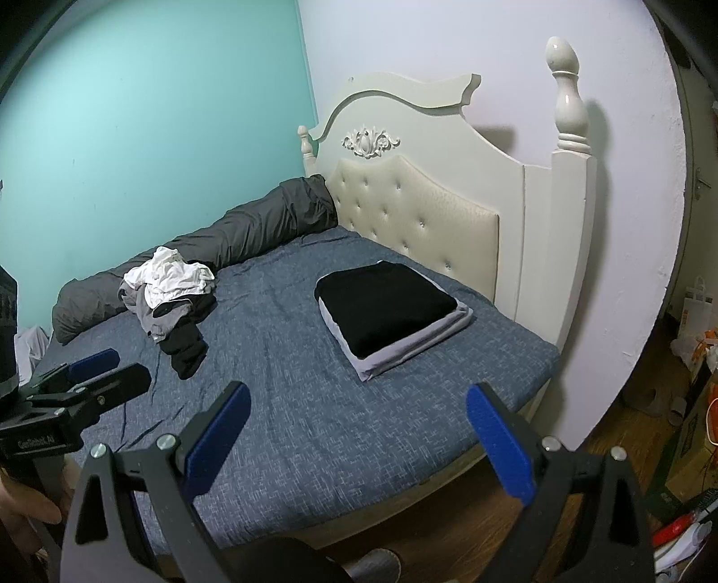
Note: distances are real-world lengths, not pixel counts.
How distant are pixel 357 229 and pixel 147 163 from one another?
1.24 m

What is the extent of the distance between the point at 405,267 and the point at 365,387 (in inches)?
13.20

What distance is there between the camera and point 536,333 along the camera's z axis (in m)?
0.51

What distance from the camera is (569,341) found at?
20.66 inches

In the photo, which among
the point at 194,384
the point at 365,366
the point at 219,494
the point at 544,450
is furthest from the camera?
the point at 194,384

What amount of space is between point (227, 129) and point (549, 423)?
6.328 ft

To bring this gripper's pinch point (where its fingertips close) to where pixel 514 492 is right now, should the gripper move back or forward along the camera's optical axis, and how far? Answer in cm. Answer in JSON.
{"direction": "back", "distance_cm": 6.2}

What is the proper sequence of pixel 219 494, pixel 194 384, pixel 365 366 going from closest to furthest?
pixel 219 494 < pixel 365 366 < pixel 194 384

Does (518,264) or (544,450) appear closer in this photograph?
(544,450)

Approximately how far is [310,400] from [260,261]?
0.86m

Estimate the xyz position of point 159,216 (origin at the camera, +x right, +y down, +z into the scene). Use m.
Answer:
(-1.102, -0.500, 1.178)

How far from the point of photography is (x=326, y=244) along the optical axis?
1153 millimetres

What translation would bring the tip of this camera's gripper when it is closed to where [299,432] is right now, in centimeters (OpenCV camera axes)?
(-10.2, 18.0, 30.3)

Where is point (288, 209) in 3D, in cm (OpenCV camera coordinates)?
(-32.4, -45.4, 121.3)

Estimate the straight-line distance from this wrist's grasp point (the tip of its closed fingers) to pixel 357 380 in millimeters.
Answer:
394

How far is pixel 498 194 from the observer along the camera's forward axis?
1.594 ft

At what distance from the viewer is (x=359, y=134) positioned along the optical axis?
839 mm

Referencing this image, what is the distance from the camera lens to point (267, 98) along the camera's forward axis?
116.5 centimetres

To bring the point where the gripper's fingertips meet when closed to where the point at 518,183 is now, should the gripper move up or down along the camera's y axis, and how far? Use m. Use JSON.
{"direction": "up", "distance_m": 0.274}

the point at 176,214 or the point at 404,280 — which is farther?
the point at 176,214

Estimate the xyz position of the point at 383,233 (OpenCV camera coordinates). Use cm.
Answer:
(9.3, -26.1, 96.1)

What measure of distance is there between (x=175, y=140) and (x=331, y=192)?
3.116 feet

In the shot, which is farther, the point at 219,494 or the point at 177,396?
the point at 177,396

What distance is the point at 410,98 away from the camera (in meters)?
0.54

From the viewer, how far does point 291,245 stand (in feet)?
4.08

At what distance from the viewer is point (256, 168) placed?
1.33 m

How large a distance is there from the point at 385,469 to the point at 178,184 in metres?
1.58
